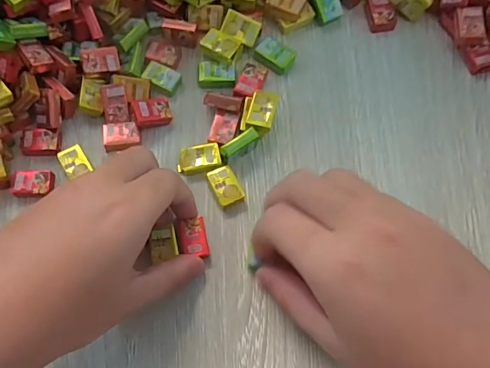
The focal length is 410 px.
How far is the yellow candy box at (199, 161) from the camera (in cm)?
27.4
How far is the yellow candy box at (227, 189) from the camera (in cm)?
26.7
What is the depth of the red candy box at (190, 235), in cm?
26.0
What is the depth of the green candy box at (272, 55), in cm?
29.2
